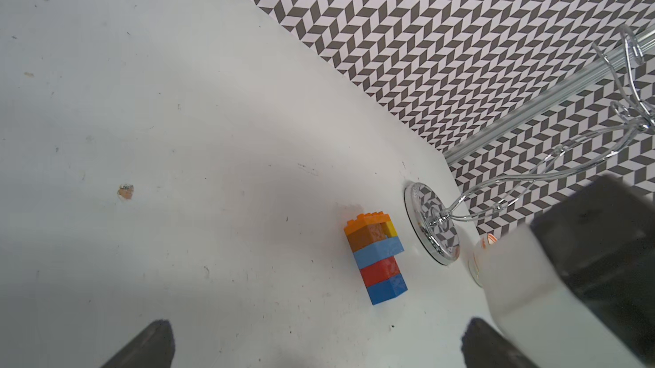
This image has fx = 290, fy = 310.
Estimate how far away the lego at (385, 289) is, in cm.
32.1
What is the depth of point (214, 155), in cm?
28.1
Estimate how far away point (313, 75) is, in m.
0.53
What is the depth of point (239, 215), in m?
0.27
